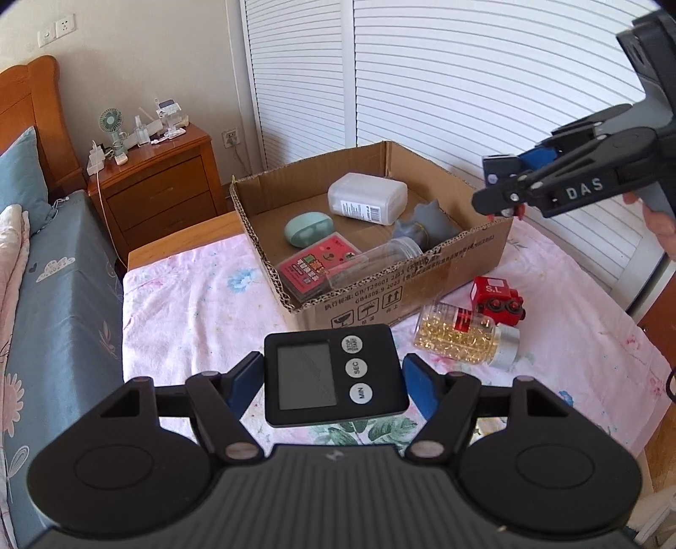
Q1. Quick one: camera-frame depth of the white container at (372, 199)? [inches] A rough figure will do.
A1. 14in

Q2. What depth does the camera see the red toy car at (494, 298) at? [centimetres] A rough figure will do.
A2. 28cm

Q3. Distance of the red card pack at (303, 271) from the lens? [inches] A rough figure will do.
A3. 12in

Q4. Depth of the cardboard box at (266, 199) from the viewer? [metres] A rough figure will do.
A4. 0.42m

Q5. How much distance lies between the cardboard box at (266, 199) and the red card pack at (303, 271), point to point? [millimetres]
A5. 160mm

